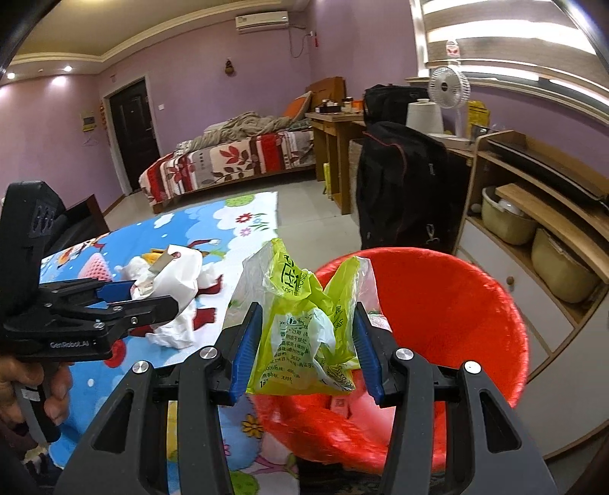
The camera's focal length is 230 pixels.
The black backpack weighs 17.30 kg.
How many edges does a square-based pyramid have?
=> Eight edges
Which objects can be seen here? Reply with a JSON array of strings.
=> ["plastic bag", "red bin", "patterned sheet", "bed", "black backpack", "fan", "air conditioner", "wooden desk", "cabinet", "dark door", "window blind"]
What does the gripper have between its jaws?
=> The gripper is holding a crumpled, partly clear plastic bag with green printing.
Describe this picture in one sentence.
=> In a room with purple walls, a gripper holds up a green and clear plastic bag by a red bin, with a colourful patterned sheet, a bed and a cabinet also in view.
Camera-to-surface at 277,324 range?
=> 11.1 cm
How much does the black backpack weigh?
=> The black backpack weighs 17.30 kg.
